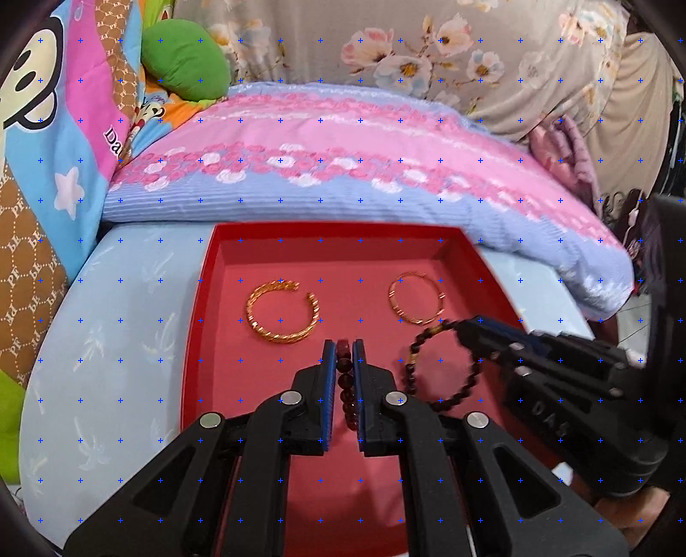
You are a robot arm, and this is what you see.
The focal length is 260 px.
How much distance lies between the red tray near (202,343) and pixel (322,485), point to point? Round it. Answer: 12 cm
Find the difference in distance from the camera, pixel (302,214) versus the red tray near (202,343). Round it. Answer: 12 cm
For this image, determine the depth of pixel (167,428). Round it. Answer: 13 cm
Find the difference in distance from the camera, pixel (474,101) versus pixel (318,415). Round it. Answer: 74 cm
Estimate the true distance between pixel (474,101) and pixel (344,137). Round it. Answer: 83 cm
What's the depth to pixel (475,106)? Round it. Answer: 84 cm
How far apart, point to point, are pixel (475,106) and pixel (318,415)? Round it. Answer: 122 cm
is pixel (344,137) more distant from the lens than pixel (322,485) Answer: yes
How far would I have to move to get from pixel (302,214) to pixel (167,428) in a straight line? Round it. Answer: 24 cm
